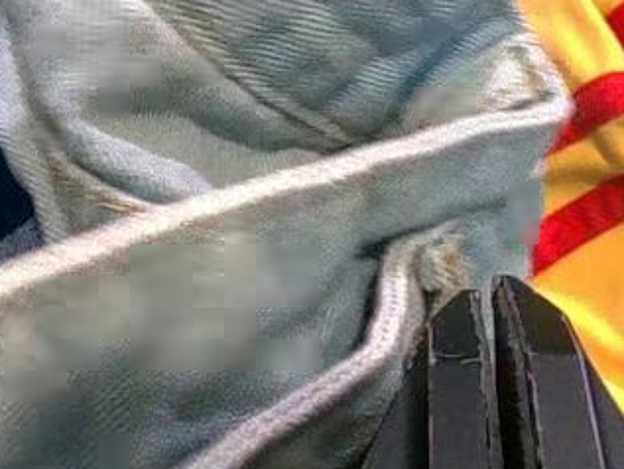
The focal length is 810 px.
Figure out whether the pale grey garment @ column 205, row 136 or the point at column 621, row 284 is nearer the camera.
The pale grey garment @ column 205, row 136 is nearer.
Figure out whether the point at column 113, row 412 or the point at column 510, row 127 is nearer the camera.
It looks like the point at column 113, row 412 is nearer.
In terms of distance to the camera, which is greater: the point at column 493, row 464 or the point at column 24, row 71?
The point at column 24, row 71, it's more distant.
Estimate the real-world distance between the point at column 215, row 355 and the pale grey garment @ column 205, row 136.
About 1.1 inches apart.
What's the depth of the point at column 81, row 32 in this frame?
Roughly 3.6 inches.
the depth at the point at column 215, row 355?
Depth: 3.4 inches.
